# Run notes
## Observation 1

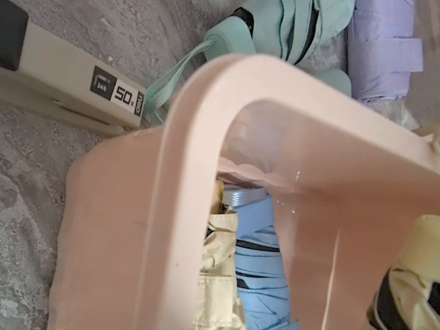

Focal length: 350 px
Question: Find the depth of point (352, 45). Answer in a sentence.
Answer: The distance from the camera to point (352, 45) is 41.0 cm.

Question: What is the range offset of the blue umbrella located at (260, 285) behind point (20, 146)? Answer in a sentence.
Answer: The distance from the camera to the blue umbrella located at (260, 285) minus the distance to point (20, 146) comes out to 9.1 cm.

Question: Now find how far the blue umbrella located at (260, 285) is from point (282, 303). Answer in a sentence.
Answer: In the real scene, point (282, 303) and the blue umbrella located at (260, 285) are separated by 2.9 cm, point to point.

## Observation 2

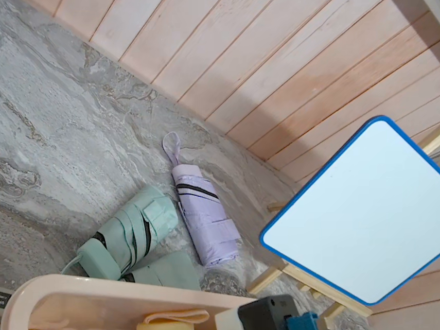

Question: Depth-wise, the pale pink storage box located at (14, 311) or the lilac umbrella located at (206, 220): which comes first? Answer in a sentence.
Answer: When the pale pink storage box located at (14, 311) and the lilac umbrella located at (206, 220) are compared by distance to the camera, the closer is the pale pink storage box.

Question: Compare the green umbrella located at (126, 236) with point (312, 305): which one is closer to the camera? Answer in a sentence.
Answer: Weighing the green umbrella located at (126, 236) against point (312, 305) for camera distance, the nearer is the green umbrella located at (126, 236).

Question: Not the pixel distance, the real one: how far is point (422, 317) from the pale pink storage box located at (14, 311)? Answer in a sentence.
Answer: A straight line from point (422, 317) to the pale pink storage box located at (14, 311) would be 87.2 cm long.

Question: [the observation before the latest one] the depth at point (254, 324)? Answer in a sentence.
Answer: Point (254, 324) sits 27.0 cm from the camera.

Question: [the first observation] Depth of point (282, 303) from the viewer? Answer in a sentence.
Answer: Seen from the camera, point (282, 303) lies at a depth of 28.9 cm.

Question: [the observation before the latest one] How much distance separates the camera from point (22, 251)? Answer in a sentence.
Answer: Point (22, 251) lies at roughly 18.3 cm from the camera.

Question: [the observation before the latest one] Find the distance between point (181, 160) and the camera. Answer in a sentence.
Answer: Seen from the camera, point (181, 160) lies at a depth of 8.8 cm.

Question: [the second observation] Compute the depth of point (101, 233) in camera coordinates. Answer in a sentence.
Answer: The z-distance from the camera to point (101, 233) is 37.6 cm.

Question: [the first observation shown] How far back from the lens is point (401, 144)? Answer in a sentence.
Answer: The picture puts point (401, 144) at a depth of 16.7 cm.

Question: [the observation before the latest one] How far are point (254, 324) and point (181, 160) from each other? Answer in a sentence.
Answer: The real-world distance between point (254, 324) and point (181, 160) is approximately 21.9 cm.

